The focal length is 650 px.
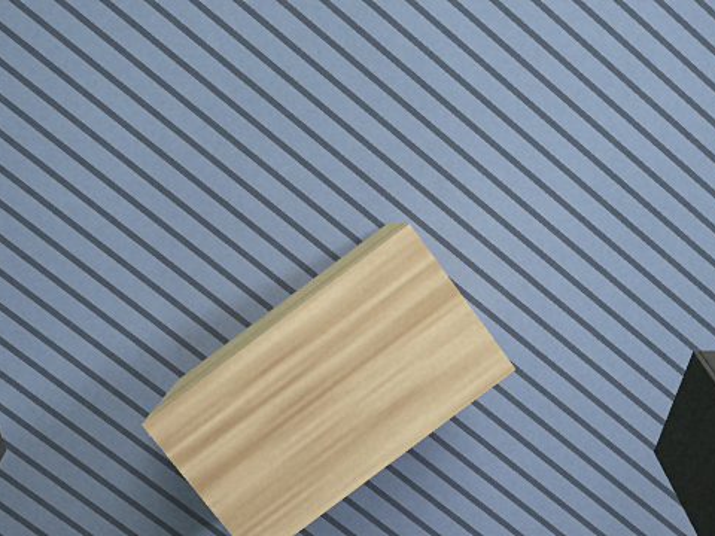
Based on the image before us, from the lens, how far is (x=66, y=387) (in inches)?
9.23

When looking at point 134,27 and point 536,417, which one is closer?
point 134,27

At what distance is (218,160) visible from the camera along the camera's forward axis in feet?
0.759

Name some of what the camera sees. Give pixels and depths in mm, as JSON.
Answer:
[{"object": "block", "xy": [328, 387], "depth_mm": 188}]

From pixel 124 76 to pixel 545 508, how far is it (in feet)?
0.733

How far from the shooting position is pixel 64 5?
224 mm

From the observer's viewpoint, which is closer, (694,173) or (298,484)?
(298,484)

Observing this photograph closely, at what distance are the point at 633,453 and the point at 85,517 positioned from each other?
208 mm

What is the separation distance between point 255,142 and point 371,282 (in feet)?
0.256

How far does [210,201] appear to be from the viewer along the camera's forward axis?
0.762ft

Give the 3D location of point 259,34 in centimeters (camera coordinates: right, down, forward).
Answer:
(-3.4, -8.2, 22.9)

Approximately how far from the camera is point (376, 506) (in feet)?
0.806

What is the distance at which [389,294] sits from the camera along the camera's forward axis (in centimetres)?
18.7

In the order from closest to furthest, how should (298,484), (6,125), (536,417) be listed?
(298,484)
(6,125)
(536,417)

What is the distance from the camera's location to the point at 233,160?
0.760ft

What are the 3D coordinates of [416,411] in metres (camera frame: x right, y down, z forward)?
(0.017, 0.042, 0.191)

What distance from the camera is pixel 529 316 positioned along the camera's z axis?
244 mm

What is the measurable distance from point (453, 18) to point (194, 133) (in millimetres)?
101
